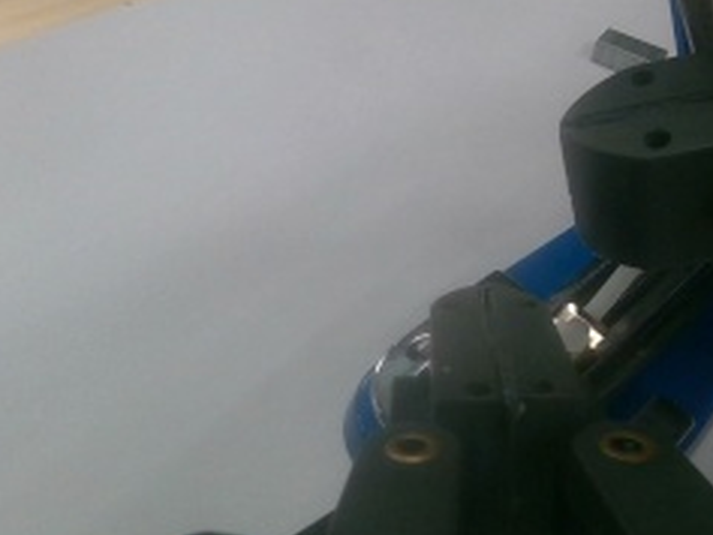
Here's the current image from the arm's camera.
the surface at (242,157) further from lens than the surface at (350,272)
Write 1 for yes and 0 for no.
1
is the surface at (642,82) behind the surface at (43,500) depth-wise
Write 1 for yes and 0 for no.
0
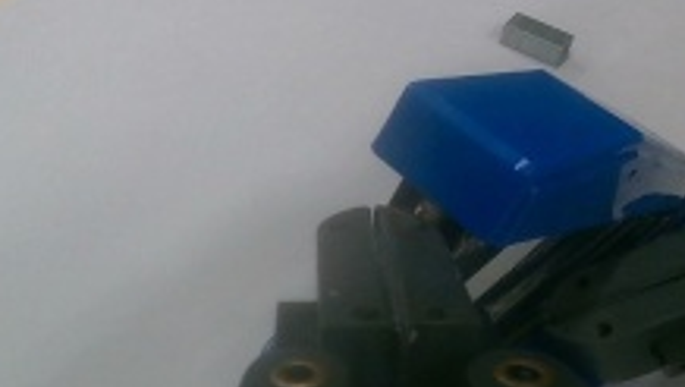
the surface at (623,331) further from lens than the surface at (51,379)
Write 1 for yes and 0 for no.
0
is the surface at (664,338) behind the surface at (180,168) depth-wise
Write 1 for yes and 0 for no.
0
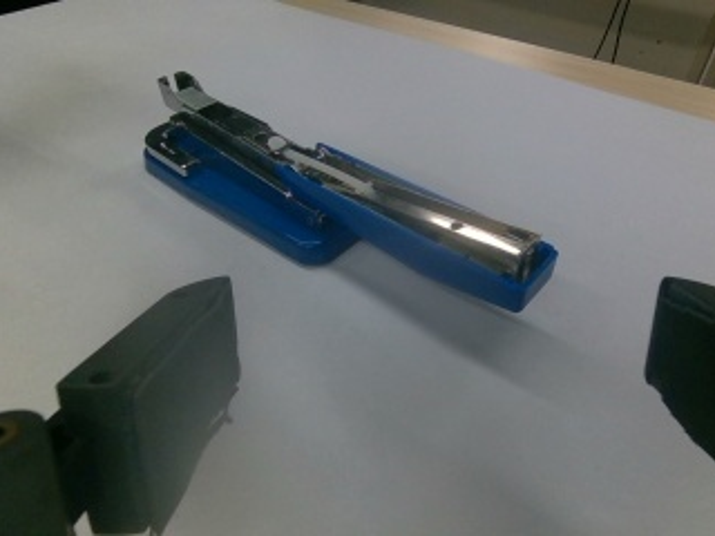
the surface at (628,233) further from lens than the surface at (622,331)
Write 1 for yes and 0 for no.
1
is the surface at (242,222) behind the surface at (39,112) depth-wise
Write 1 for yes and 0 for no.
0
